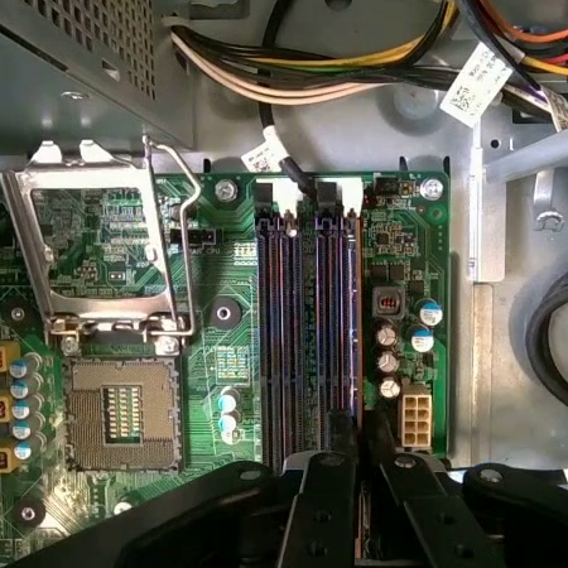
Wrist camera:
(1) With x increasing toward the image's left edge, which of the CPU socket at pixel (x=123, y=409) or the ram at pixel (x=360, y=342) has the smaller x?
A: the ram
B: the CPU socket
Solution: A: the ram
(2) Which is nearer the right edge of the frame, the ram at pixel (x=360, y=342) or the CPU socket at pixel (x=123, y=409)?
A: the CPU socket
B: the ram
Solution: B: the ram
